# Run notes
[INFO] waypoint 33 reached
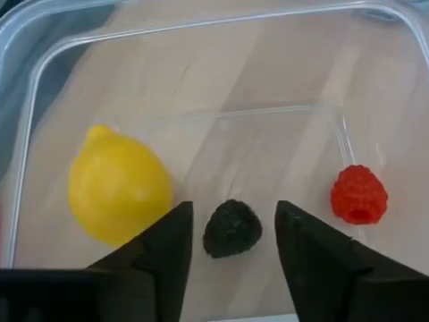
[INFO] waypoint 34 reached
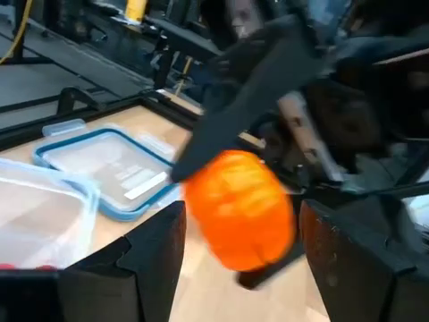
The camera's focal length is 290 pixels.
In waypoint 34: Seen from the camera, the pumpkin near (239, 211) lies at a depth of 0.100 meters.
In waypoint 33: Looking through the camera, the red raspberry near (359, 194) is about 0.125 meters away.
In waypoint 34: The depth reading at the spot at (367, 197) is 0.145 meters.
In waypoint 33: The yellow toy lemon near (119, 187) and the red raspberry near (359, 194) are 0.100 meters apart.
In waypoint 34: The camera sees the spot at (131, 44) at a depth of 3.508 meters.
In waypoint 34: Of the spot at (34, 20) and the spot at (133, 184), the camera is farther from the spot at (34, 20).
